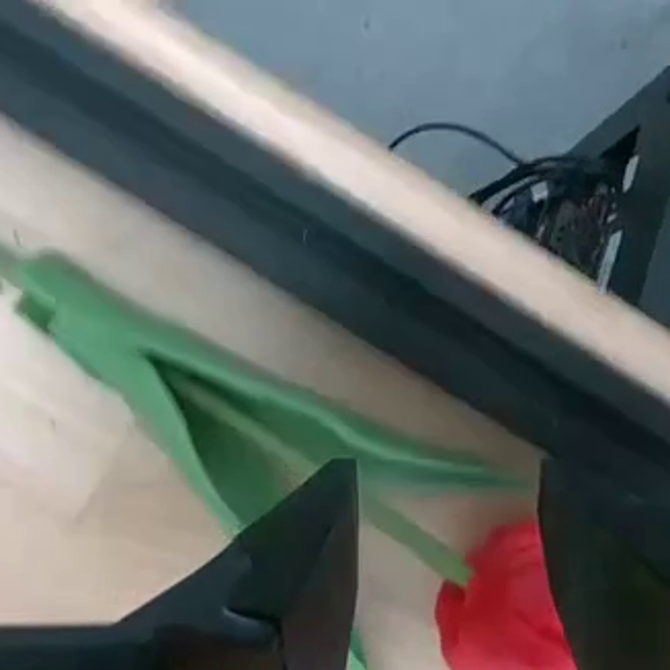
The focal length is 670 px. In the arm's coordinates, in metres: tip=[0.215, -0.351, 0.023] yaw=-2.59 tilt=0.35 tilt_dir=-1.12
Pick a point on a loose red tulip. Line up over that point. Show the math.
Loose red tulip: at (517, 630)
Spot straight below the gripper: (437, 466)
Offset right in the picture ≈ 0.014 m
Offset up in the picture ≈ -0.027 m
Picture right, in the arm's axes = (cos(yaw), sin(yaw)) = (cos(-2.59), sin(-2.59)) = (-0.852, -0.524)
Picture up, in the arm's axes = (-sin(yaw), cos(yaw)) = (0.524, -0.852)
Move = offset right × picture right + offset up × picture up = 0.014 × (-0.852, -0.524) + (-0.027) × (0.524, -0.852) = (-0.026, 0.016) m
Target = tip + move = (0.215, -0.351) + (-0.026, 0.016) = (0.189, -0.335) m
Length of the move = √((-0.026)² + 0.016²) = 0.031 m
Lined up already (within 0.02 m)? 0.031 ≥ 0.02, so no
